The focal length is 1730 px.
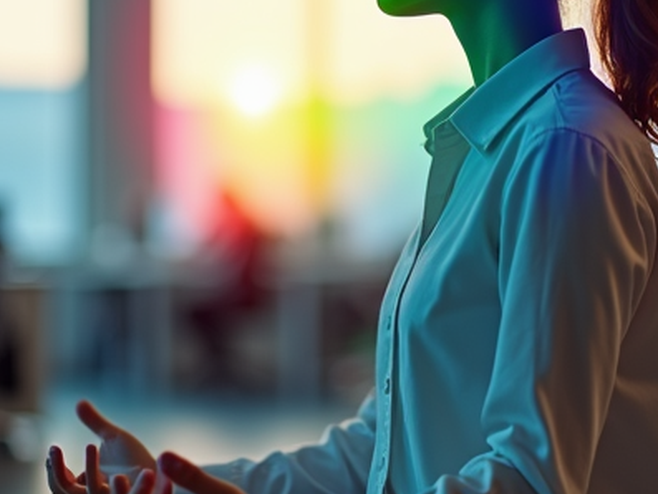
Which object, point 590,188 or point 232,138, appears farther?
point 232,138

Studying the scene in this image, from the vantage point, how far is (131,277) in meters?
10.9

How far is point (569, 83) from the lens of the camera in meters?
1.28

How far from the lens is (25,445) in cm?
689

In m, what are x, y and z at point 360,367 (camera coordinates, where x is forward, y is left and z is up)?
(10.41, -0.19, -0.72)

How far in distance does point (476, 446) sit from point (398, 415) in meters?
0.08

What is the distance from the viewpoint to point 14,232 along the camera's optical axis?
1203cm

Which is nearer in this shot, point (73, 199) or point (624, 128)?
point (624, 128)

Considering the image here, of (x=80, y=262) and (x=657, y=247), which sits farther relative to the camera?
(x=80, y=262)

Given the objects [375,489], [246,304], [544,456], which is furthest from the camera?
[246,304]

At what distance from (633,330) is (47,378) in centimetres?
610

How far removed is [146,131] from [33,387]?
17.4 ft

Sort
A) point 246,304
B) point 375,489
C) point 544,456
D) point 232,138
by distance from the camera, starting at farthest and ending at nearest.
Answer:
point 232,138 → point 246,304 → point 375,489 → point 544,456

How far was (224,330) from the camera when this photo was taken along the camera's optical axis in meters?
10.7

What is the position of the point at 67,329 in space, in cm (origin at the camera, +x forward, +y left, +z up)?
(1225, 181, -57)

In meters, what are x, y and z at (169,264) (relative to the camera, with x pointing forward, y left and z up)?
(10.78, 0.97, -0.11)

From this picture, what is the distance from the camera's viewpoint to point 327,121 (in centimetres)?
1247

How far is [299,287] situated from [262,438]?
3.43 meters

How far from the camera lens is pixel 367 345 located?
1143 centimetres

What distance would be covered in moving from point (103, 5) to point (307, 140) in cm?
170

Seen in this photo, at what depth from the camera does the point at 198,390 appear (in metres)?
10.3

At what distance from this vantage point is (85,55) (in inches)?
478

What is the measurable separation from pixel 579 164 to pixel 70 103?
11.2m
